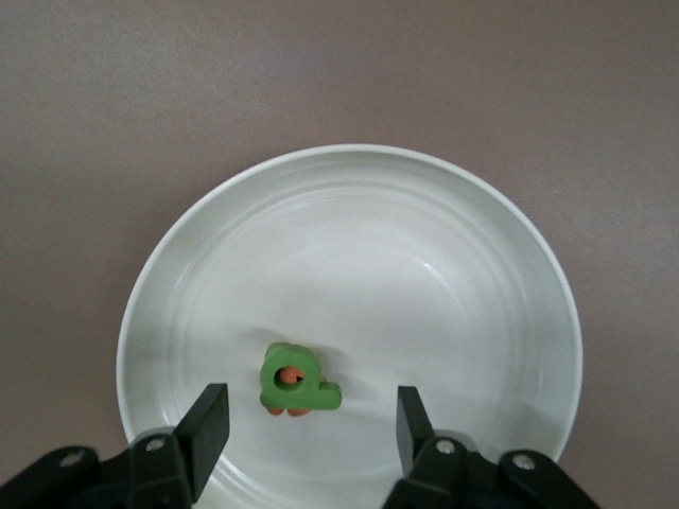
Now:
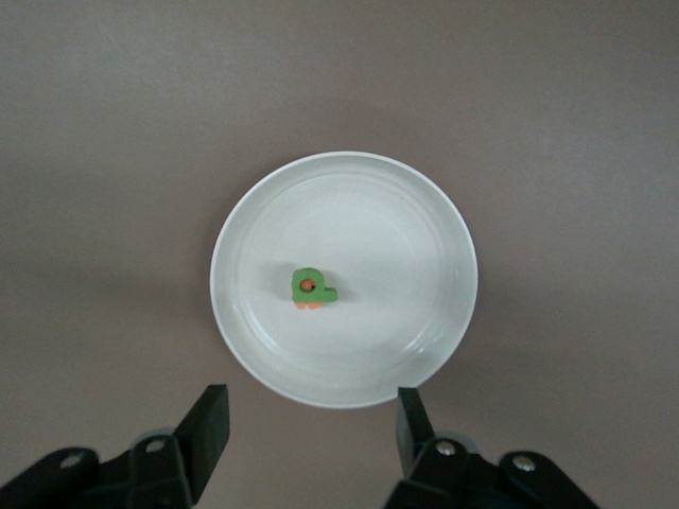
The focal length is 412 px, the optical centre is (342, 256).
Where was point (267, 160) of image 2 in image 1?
[241, 156]
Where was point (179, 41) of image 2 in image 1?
out of view
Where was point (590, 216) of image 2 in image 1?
out of view
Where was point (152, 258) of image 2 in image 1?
[33, 303]
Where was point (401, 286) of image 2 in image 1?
[445, 379]
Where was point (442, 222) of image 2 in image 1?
[527, 279]
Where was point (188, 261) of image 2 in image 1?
[94, 313]
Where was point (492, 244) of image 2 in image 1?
[595, 319]
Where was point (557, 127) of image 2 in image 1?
out of view
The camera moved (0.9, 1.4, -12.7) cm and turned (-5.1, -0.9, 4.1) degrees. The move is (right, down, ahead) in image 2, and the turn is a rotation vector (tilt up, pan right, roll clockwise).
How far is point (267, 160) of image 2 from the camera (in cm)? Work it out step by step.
In image 1: (241, 156)
Lens distortion: small
With the camera's turn undone = (241, 156) rotated by (5.1, 0.9, -4.1) degrees = (237, 124)
Shift in y = 124 - 160 = -36 px
Pixels from centre = 124 - 256 = -132 px
Depth = (focal length × move down - pixels from centre × move ahead) / shift = (412 × 1.4 - (-132) × (-12.7)) / (-36) = (576.8 - 1676.4) / (-36) = -1099.6 / (-36) = 30.5 cm
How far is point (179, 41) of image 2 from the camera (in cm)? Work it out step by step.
In image 1: out of view, so can't triangulate
Depth by eye ≈ 28.8 cm
